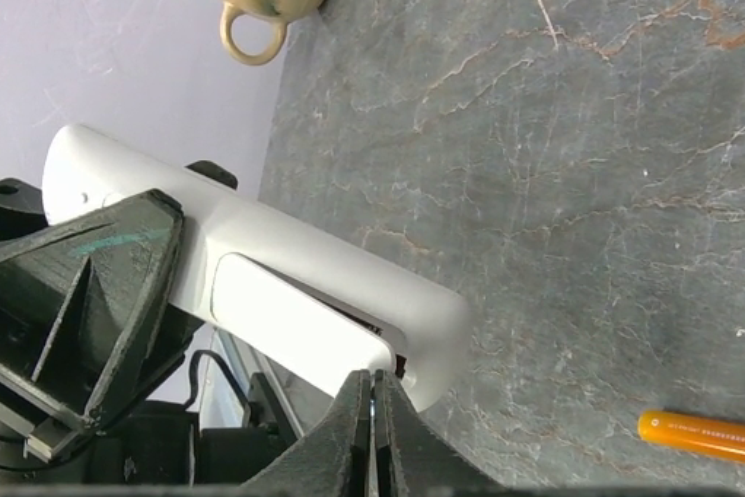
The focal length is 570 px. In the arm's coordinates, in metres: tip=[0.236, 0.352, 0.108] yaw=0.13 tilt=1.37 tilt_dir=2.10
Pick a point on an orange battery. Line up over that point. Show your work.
Orange battery: at (732, 442)
Where the gripper would land: (441, 386)
Error right in the image ~ 0.040 m
Error up in the image ~ -0.016 m
Image right, in the arm's axes = (cos(yaw), sin(yaw)) = (cos(0.13), sin(0.13)) = (0.992, 0.130)
Image up, in the arm's axes = (-sin(yaw), cos(yaw)) = (-0.130, 0.992)
Move = error right * image right + error up * image up = 0.040 * (0.992, 0.130) + (-0.016) * (-0.130, 0.992) = (0.042, -0.011) m
New position = tip + move = (0.236, 0.352) + (0.042, -0.011) = (0.278, 0.341) m
Distance to move = sqrt(0.042**2 + (-0.011)**2) = 0.043 m
Lined up already (within 0.02 m)? 0.043 >= 0.02, so no
